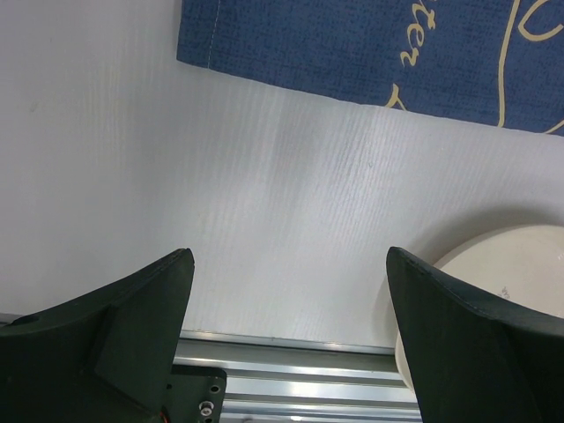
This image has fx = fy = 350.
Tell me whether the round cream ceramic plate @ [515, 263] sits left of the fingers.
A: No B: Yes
A
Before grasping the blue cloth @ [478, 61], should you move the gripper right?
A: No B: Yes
B
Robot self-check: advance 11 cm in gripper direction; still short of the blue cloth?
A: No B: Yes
B
